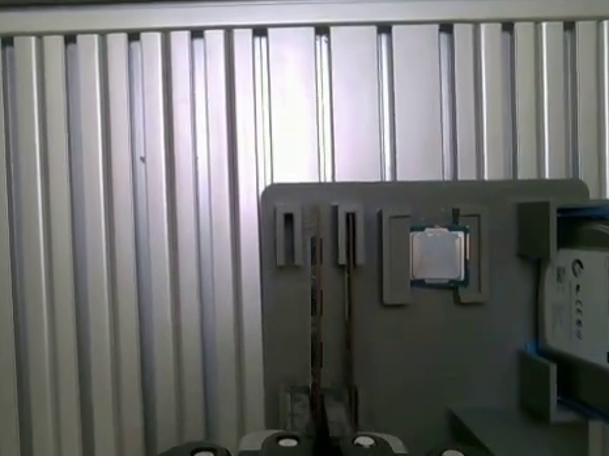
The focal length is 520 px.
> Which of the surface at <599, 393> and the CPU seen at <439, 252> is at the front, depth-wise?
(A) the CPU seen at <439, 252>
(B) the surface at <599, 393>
B
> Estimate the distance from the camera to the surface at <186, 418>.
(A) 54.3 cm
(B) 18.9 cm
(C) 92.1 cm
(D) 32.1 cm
D
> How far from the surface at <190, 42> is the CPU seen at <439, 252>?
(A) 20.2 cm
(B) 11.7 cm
A
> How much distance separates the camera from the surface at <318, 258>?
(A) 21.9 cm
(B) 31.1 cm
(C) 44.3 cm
B
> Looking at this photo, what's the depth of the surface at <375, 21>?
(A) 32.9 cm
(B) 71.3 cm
A
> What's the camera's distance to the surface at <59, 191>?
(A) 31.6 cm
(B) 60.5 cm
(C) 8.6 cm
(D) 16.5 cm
A
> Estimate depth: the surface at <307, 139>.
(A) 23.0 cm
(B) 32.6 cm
B
